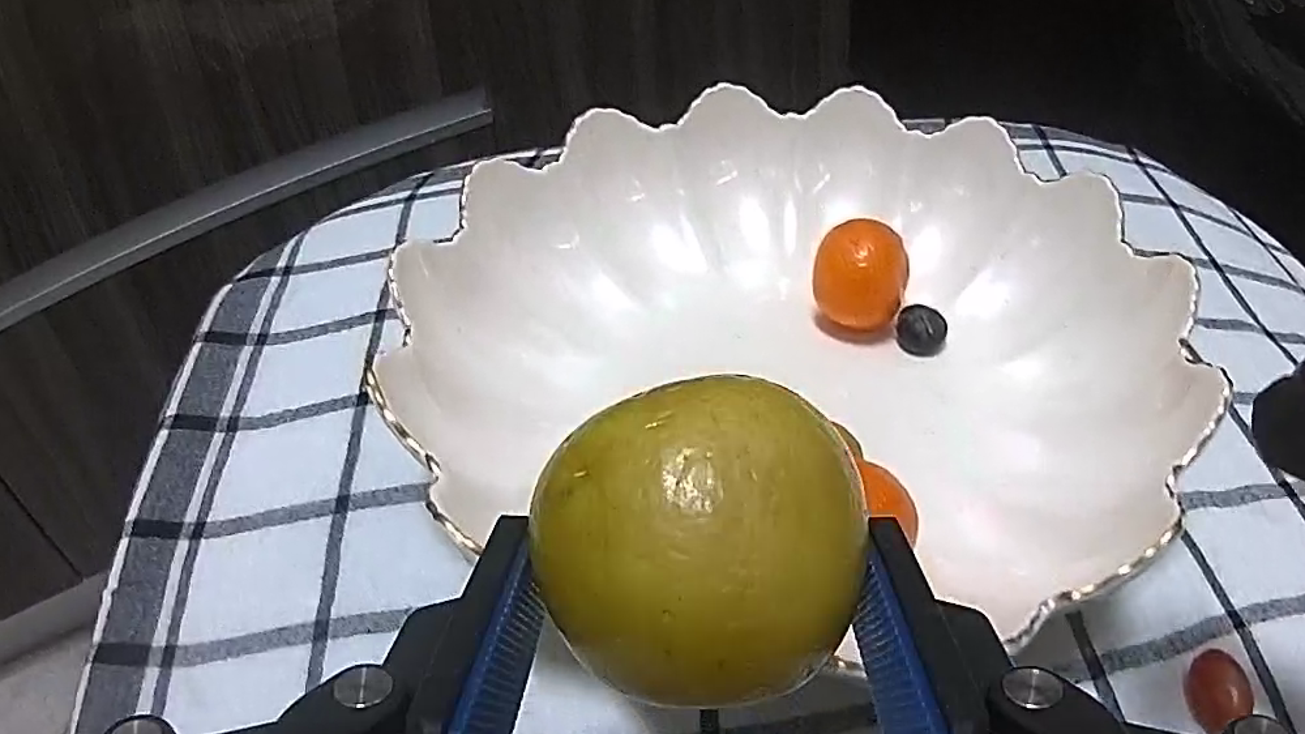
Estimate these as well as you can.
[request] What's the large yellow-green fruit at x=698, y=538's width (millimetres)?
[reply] Something like 44 mm.
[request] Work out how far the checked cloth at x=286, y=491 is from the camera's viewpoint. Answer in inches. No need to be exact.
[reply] Around 11 in.
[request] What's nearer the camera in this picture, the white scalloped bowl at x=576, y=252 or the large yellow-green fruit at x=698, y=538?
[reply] I'd say the large yellow-green fruit.
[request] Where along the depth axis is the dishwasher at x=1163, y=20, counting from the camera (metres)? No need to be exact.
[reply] The dishwasher at x=1163, y=20 sits about 0.52 m away.
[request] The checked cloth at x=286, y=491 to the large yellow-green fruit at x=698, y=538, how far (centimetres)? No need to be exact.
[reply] Roughly 24 cm.
